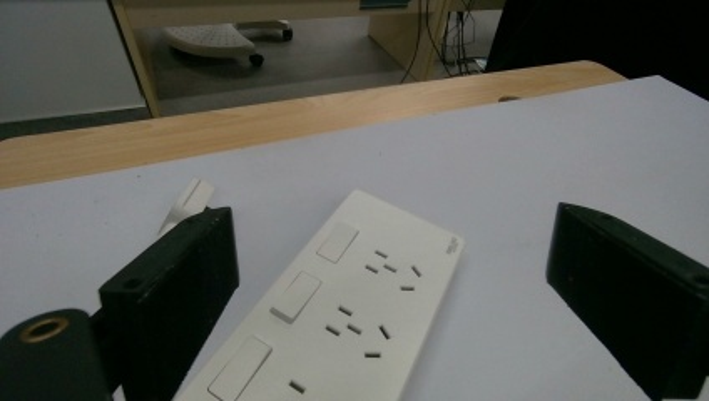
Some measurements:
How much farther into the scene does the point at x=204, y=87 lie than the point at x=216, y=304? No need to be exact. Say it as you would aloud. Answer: One hundred forty-two centimetres.
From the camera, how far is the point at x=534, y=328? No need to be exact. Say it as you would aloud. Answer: Twenty-three centimetres.
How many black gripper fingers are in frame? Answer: There are two black gripper fingers.
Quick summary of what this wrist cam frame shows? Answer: A white power strip with rocker switches lies on a pale tabletop between two black gripper fingers, with office furniture behind.
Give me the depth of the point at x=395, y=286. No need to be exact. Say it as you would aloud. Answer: Twenty-one centimetres.
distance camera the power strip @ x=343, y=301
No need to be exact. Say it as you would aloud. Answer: Twenty centimetres.
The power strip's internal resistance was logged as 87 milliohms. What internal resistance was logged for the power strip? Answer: 87 milliohms
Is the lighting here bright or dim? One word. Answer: Dim
